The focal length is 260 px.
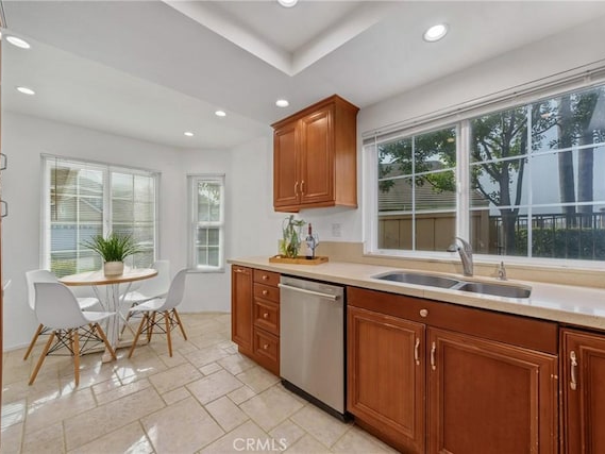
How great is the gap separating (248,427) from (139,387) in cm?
104

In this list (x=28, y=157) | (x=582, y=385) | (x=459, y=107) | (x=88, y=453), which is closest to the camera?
(x=582, y=385)

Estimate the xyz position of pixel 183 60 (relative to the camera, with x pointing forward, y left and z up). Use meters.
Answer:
(1.76, 0.79, 1.11)

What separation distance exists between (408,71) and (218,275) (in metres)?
3.46

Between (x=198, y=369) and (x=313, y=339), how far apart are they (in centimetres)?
123

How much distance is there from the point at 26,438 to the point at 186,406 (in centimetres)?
87

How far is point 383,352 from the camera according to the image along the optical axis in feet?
4.92

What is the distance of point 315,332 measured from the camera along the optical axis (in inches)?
72.3

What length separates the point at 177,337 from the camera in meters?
3.07

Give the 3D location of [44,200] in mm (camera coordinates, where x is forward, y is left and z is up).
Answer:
(3070, 2935, 302)

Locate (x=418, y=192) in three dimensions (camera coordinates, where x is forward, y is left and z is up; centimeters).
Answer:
(217, -98, 29)

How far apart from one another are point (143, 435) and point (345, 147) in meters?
2.52

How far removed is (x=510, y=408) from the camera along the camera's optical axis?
1.08 m

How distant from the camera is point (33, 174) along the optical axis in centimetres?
298

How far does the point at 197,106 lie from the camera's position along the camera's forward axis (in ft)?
8.78

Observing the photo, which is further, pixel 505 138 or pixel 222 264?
pixel 222 264

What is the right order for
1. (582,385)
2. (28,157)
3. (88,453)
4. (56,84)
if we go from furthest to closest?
(28,157)
(56,84)
(88,453)
(582,385)

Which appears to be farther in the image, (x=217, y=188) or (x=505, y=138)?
(x=217, y=188)

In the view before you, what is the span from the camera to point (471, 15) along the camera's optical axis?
1348mm

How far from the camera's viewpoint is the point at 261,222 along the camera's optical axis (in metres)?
3.56

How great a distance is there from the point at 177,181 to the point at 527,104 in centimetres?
409

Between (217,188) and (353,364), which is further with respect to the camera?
(217,188)

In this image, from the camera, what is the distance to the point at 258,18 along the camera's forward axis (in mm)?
1583
